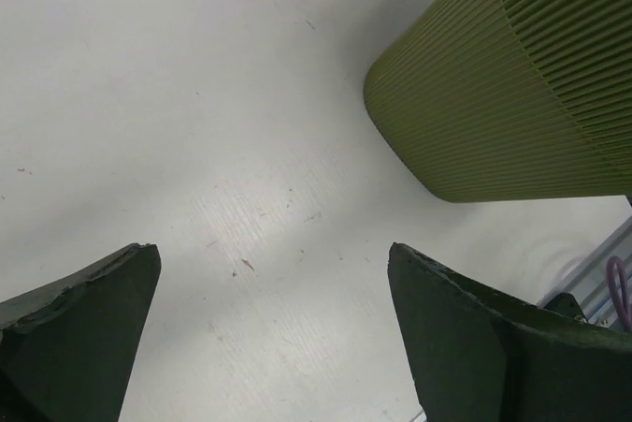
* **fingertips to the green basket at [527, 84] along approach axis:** 6.2 inches
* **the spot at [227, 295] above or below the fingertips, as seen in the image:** Below
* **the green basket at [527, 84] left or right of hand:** Right
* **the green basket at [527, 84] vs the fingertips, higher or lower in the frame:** Higher
